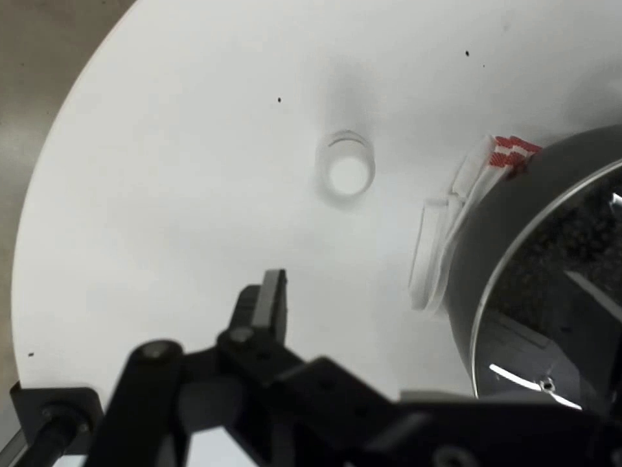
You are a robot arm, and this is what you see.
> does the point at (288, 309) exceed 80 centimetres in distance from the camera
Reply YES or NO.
NO.
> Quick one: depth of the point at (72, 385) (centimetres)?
46.9 centimetres.
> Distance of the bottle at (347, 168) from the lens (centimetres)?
29.8 centimetres.
